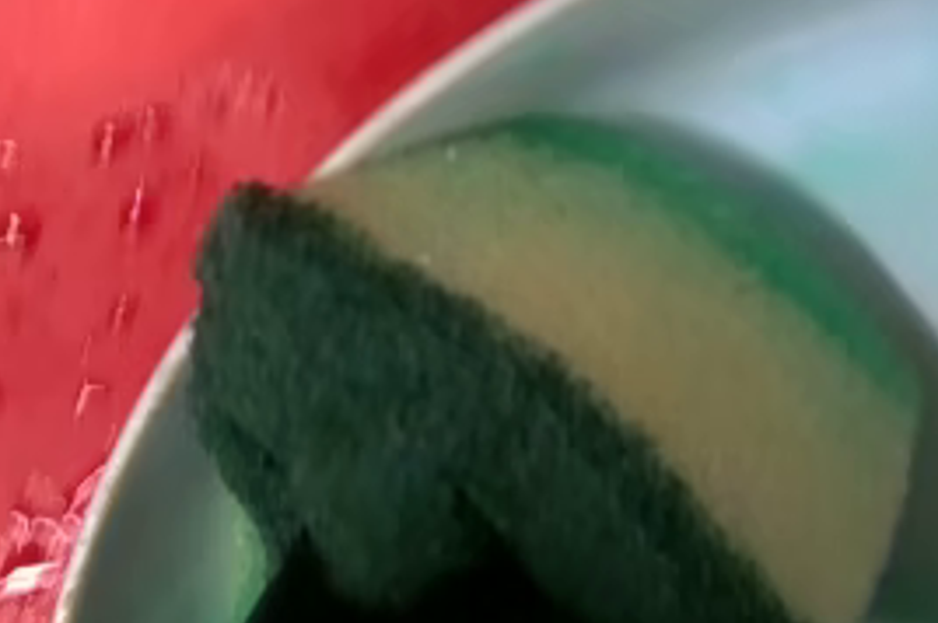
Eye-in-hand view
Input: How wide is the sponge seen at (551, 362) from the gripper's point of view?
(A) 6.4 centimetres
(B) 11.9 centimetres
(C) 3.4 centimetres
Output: (C) 3.4 centimetres
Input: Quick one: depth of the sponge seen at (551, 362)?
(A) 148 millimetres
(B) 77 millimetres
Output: (B) 77 millimetres
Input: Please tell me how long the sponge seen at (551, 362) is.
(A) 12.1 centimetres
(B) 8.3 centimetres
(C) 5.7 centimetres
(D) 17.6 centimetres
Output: (C) 5.7 centimetres
